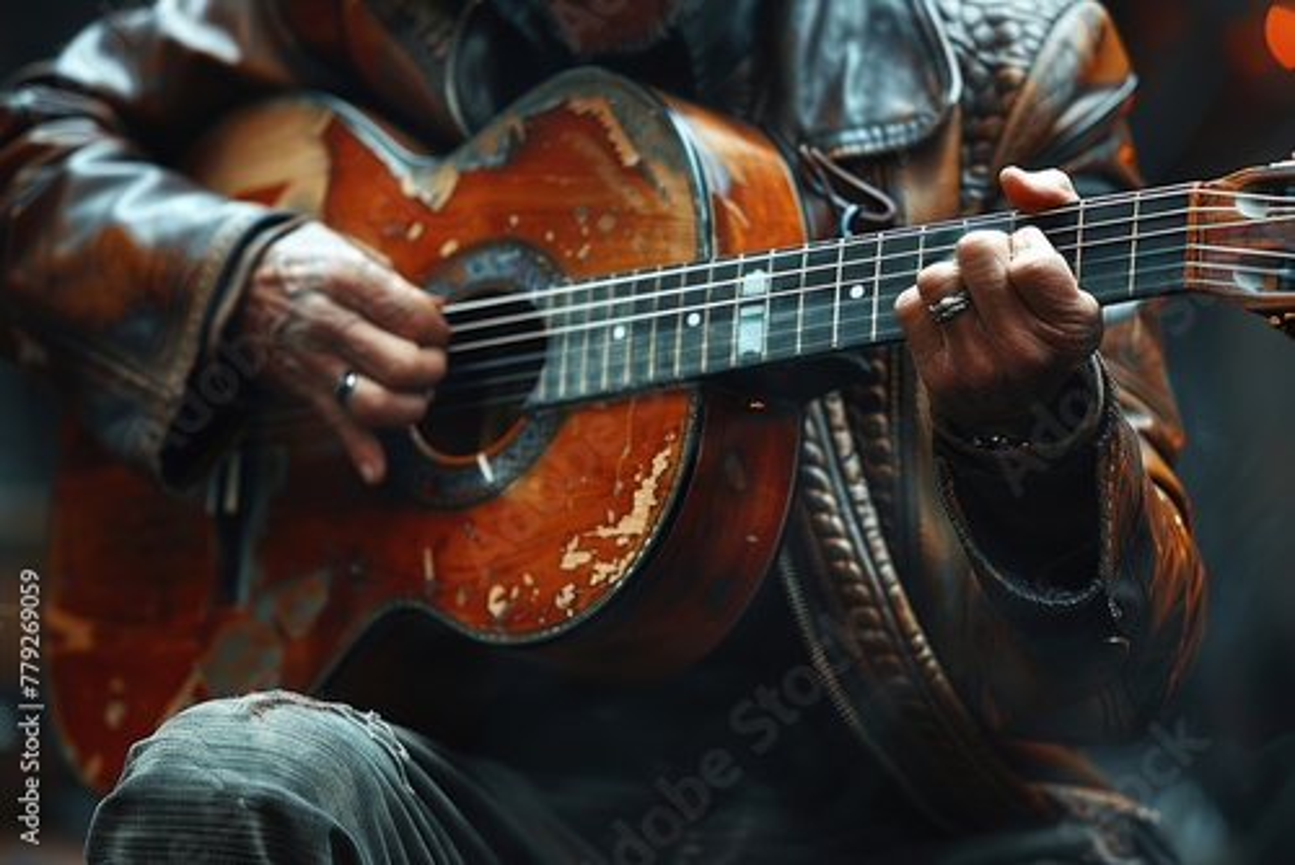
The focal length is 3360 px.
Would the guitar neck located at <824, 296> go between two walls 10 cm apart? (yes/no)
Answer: yes
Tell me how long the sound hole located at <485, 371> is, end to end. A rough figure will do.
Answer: 10 cm
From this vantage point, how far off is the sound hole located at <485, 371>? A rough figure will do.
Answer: 190 cm
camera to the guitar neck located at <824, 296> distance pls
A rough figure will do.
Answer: 174 cm
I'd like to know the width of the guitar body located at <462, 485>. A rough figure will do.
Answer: 38 cm
